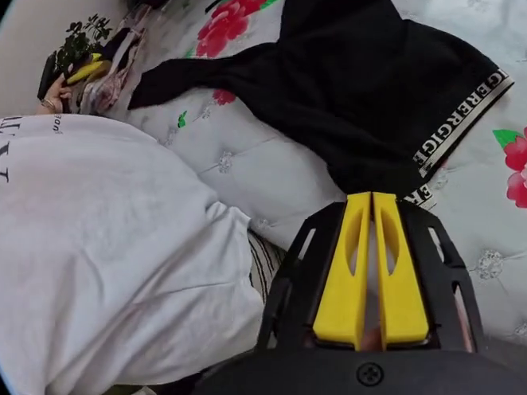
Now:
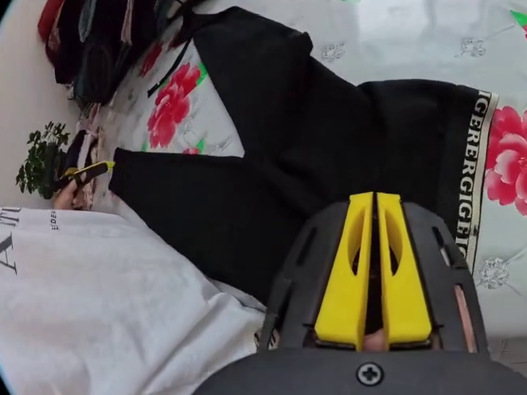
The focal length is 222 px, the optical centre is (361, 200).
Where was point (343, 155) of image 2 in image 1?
[389, 112]
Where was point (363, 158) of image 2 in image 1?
[407, 120]
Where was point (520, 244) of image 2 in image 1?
[521, 248]
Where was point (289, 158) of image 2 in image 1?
[337, 98]
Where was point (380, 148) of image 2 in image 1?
[425, 117]
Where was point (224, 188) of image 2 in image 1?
[262, 110]
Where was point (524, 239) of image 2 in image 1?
[526, 244]
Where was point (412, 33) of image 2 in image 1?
[484, 27]
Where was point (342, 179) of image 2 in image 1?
[382, 133]
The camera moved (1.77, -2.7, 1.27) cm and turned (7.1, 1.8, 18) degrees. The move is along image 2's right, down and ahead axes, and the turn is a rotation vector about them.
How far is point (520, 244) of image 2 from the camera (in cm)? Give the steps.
Match in image 1: (521, 248)
Lens distortion: too large to triangulate
Depth ≈ 22.0 cm
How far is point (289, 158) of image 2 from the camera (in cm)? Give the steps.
Match in image 1: (337, 98)
Lens distortion: too large to triangulate
Depth ≈ 27.4 cm
